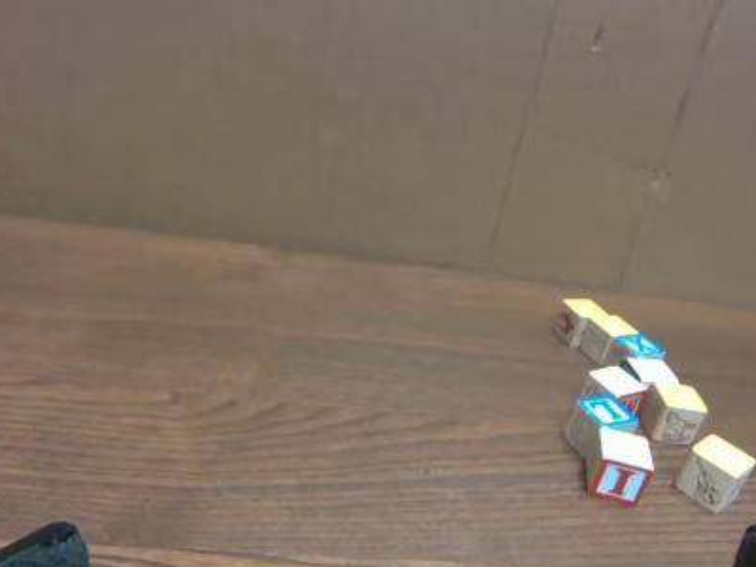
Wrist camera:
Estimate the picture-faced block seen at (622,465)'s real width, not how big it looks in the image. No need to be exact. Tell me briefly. Best guess: 38 millimeters.
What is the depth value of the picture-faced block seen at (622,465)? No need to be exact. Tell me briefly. The depth is 351 millimeters.
